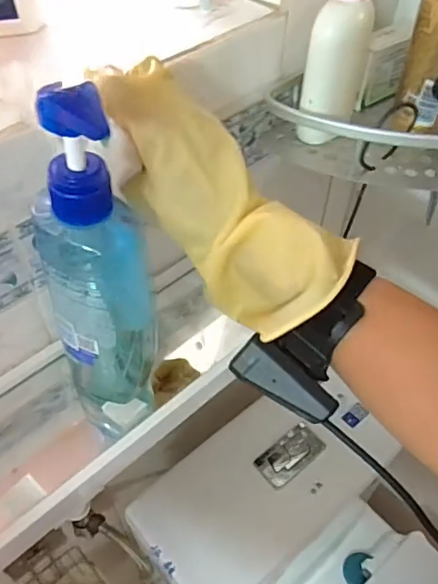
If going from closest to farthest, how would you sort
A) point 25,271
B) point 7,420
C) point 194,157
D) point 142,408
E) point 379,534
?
point 194,157 < point 25,271 < point 142,408 < point 7,420 < point 379,534

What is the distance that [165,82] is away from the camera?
13.03 inches

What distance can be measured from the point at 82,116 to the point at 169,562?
1.621 ft

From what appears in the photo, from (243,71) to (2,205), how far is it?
9.38 inches

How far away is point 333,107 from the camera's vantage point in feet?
1.616

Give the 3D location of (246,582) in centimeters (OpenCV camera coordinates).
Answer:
(3.0, 32.4, 57.8)

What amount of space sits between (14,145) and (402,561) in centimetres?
87.8

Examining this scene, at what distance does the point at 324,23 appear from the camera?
43.7cm

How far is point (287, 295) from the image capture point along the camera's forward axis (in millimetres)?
327

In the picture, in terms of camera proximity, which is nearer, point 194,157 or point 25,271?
point 194,157

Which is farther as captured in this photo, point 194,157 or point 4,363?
point 4,363

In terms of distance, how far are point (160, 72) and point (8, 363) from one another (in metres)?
0.263

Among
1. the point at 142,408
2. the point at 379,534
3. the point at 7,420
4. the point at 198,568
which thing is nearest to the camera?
the point at 142,408

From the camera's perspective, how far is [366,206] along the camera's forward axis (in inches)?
30.81

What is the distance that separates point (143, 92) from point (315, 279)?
0.508ft

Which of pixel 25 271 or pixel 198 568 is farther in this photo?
pixel 198 568

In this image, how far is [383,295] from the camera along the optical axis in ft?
1.063

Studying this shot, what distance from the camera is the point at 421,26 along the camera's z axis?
18.20 inches

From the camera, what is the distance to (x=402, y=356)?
0.989ft

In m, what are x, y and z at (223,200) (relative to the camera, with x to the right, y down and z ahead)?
(0.003, -0.059, 0.341)

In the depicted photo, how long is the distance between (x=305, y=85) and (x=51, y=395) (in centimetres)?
38.9

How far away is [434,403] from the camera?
11.43 inches

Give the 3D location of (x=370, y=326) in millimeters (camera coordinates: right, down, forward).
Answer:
(89, 21, 311)
